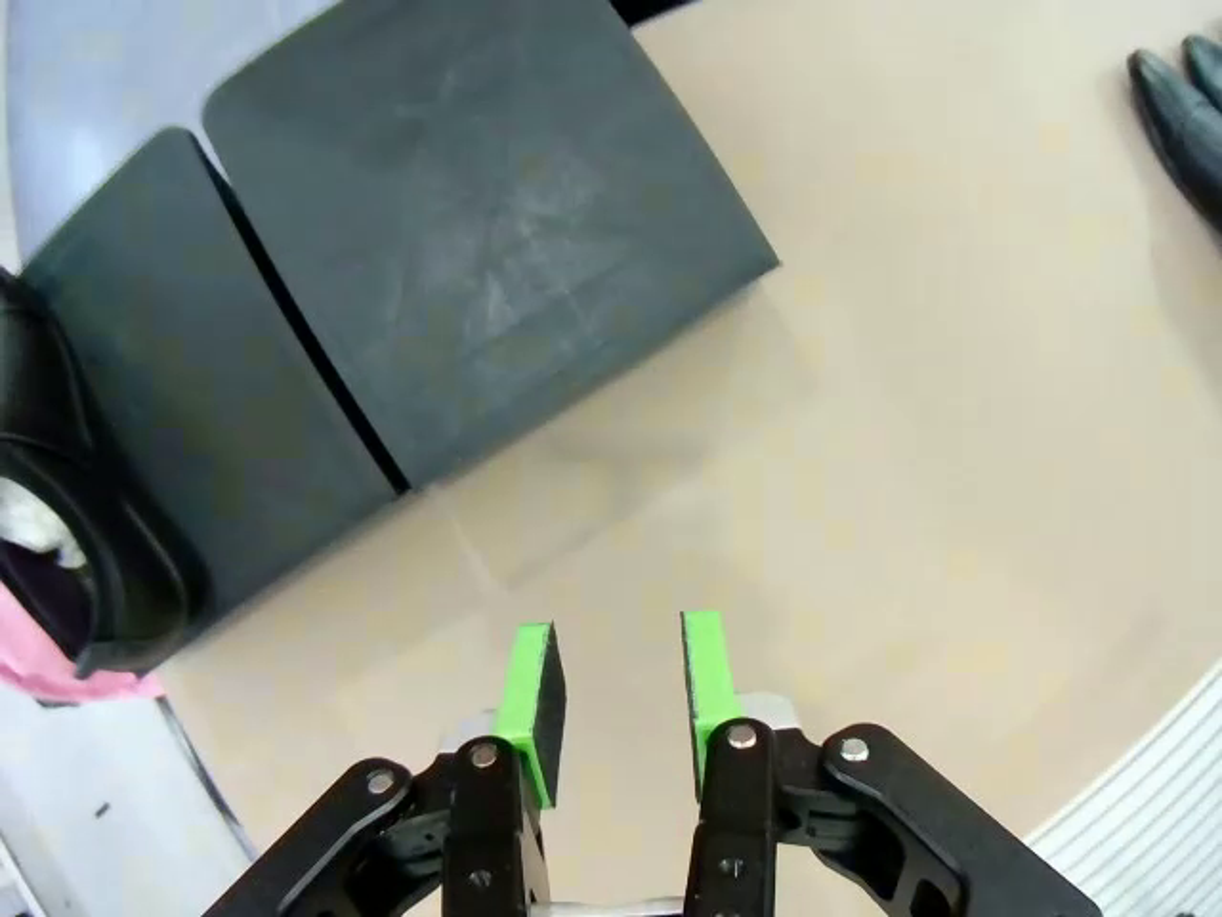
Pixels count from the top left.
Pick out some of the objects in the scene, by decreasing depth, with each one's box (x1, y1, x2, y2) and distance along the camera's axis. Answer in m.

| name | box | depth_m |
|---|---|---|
| dark gray box | [23, 130, 395, 615] | 0.315 |
| dark gray box | [204, 0, 775, 485] | 0.313 |
| black leather shoe | [0, 269, 204, 676] | 0.267 |

